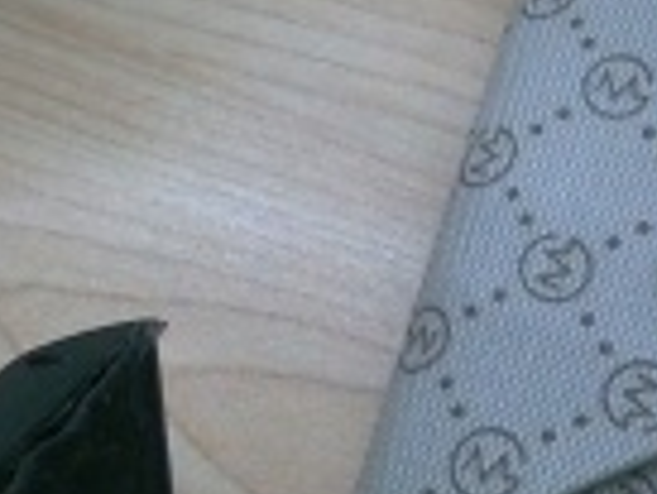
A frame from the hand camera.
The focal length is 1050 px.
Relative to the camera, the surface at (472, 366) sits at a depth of 12 cm.
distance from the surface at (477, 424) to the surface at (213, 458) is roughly 5 cm
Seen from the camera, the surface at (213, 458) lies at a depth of 15 cm.
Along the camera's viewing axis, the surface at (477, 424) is 12 cm out.
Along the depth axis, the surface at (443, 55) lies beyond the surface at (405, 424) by 4 cm.
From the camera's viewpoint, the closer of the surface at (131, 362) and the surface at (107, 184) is the surface at (131, 362).
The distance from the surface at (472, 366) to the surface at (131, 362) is 5 cm.
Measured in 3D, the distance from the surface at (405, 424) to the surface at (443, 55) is 6 cm.
